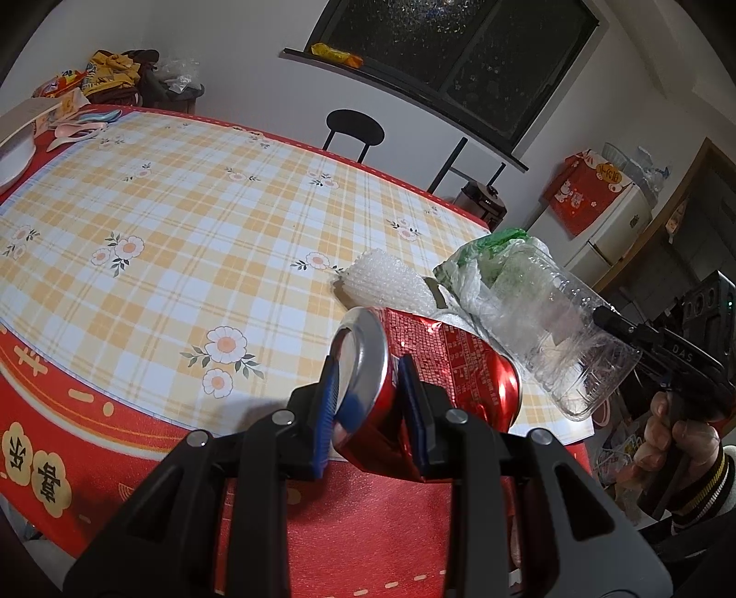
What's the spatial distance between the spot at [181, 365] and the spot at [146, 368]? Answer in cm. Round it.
It's about 3 cm.
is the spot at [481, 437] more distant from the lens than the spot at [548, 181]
no
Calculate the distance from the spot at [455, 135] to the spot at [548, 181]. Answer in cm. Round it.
roughly 85 cm
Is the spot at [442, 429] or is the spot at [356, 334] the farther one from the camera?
The spot at [356, 334] is the more distant one.
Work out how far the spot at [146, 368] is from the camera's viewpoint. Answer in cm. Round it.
18 cm or so.
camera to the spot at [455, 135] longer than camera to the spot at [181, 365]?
yes
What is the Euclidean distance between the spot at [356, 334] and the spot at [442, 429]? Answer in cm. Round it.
Estimated: 6 cm.
